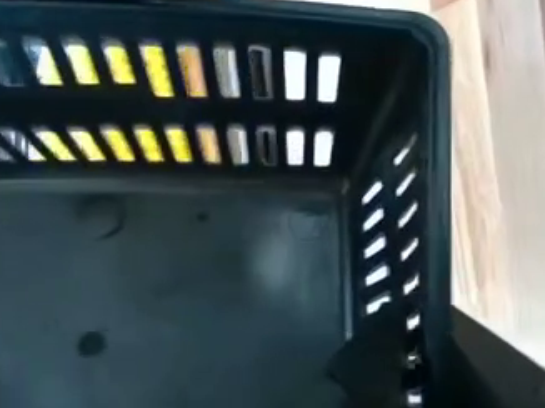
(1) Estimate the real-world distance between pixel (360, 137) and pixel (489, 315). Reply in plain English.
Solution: Straight line: 9.3 in.
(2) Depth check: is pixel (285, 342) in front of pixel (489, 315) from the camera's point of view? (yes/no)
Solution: Yes.
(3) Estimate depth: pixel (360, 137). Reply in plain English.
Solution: Close to 5.9 in.
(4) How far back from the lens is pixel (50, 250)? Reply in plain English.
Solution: Looks like 7.2 in.
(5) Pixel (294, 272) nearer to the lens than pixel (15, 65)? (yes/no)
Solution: No.
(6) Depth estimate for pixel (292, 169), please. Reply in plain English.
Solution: That's 6.8 in.
